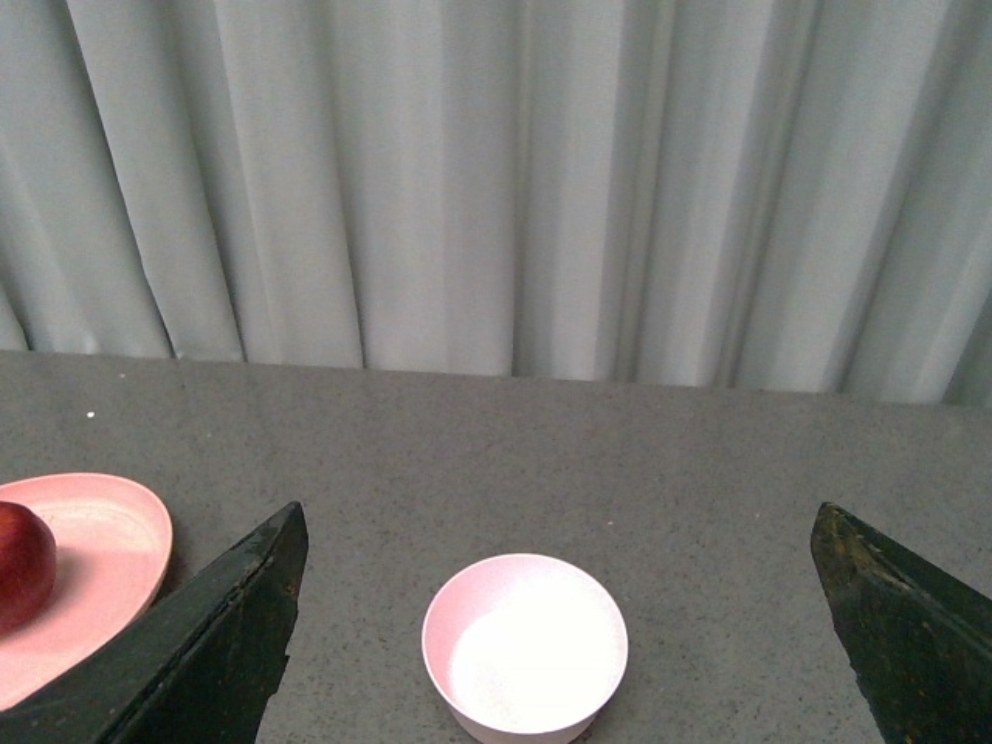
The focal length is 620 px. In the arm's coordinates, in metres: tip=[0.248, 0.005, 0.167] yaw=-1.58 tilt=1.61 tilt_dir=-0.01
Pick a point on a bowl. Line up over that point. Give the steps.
Bowl: at (524, 647)
Going straight down, the gripper lands: below the image
Offset right in the image ≈ 0.004 m
Offset up in the image ≈ 0.203 m
Image right, in the arm's axes = (cos(yaw), sin(yaw)) = (cos(-1.58), sin(-1.58)) = (-0.009, -1.000)
Image up, in the arm's axes = (-sin(yaw), cos(yaw)) = (1.000, -0.009)
Move = offset right × image right + offset up × image up = 0.004 × (-0.009, -1.000) + 0.203 × (1.000, -0.009) = (0.203, -0.006) m
Target = tip + move = (0.248, 0.005) + (0.203, -0.006) = (0.451, -0.001) m
Distance to move = √(0.203² + (-0.006)²) = 0.203 m
Lined up before moving (within 0.02 m)? 0.203 ≥ 0.02, so no
